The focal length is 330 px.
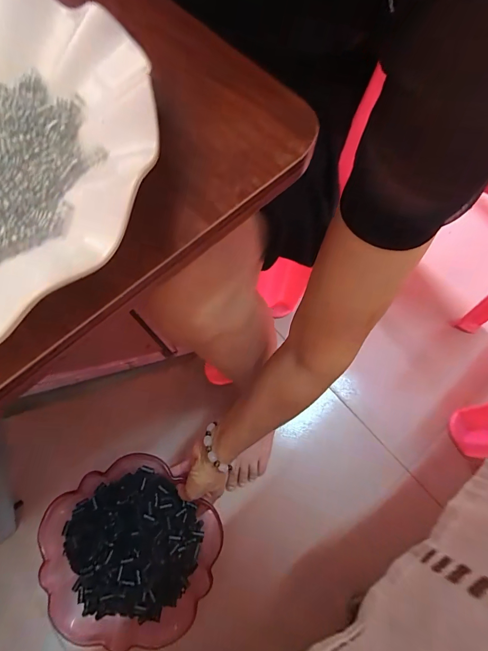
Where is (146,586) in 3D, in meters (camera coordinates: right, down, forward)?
(-0.139, 0.371, 0.466)

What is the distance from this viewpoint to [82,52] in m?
0.150

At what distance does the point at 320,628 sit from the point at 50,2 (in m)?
0.717

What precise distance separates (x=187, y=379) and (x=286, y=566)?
1.210 feet

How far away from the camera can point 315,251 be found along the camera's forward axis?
0.354m

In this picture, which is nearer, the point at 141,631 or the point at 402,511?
the point at 141,631

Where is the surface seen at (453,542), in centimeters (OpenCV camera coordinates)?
(12.6, 13.1, 20.0)

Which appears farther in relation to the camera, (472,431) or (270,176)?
(472,431)

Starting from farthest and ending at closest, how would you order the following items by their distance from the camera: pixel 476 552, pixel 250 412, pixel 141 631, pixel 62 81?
pixel 141 631
pixel 250 412
pixel 476 552
pixel 62 81

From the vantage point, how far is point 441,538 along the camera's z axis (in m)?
0.213

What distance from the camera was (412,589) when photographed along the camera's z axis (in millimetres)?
192

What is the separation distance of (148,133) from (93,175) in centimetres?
2.8

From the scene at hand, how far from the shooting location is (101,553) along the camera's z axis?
1.562ft

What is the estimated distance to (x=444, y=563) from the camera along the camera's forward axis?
0.190m

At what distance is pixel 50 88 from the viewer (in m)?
0.150

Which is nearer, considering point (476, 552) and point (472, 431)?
point (476, 552)

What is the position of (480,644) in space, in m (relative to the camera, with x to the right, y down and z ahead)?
(0.097, 0.131, 0.135)

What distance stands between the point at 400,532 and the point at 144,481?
434 millimetres

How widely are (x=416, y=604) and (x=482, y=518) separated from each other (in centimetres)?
6.2

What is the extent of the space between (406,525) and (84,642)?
0.517 metres

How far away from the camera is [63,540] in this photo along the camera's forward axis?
19.06 inches

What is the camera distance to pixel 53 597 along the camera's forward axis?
45.7cm

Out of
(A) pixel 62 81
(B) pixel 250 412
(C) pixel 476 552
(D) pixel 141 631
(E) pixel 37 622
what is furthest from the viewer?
(E) pixel 37 622
